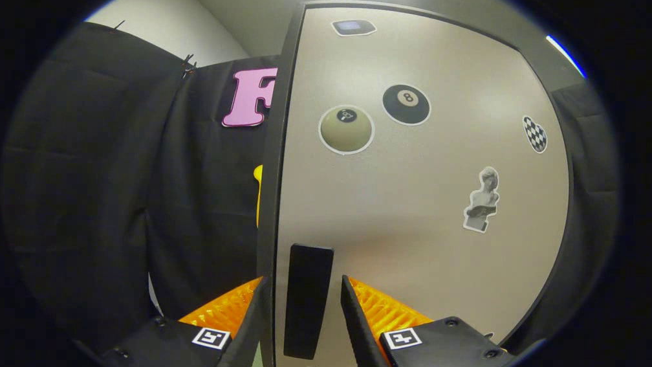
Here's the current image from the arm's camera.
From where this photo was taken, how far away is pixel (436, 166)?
Approx. 154 mm.
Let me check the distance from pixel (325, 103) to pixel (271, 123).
Approx. 51 mm.
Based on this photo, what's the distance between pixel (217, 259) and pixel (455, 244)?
Approx. 738 mm.
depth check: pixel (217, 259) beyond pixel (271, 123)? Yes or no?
Yes.
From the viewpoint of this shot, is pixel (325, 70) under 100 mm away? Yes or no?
No.
